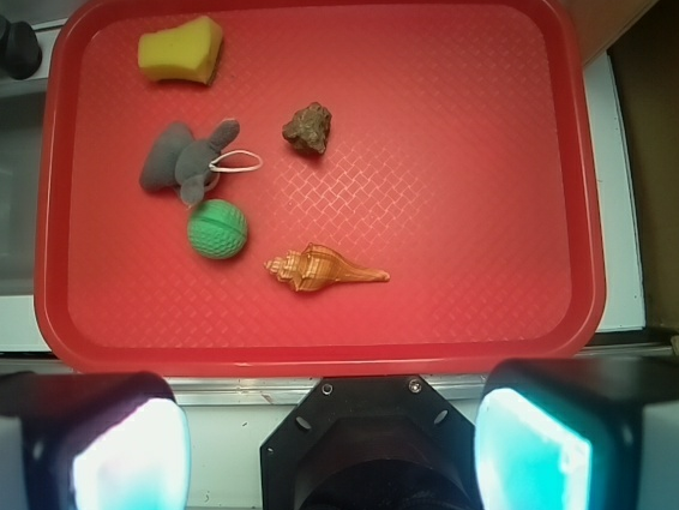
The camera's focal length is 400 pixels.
Q1. From where the camera sits, does the grey plush toy at (185, 159) lie nearer than the red tray at (456, 105)?
A1. Yes.

Q2. Could you estimate how far the yellow sponge at (180, 53) is from the camera? Reply in plain English.
A2. 26.9 centimeters, roughly.

Q3. Find the depth of the green ball at (217, 228). Reply in plain English.
A3. Approximately 25.4 centimeters.

Q4. Estimate the camera's range to the small brown rock at (308, 127). Reply in plain English.
A4. 26.4 centimeters.

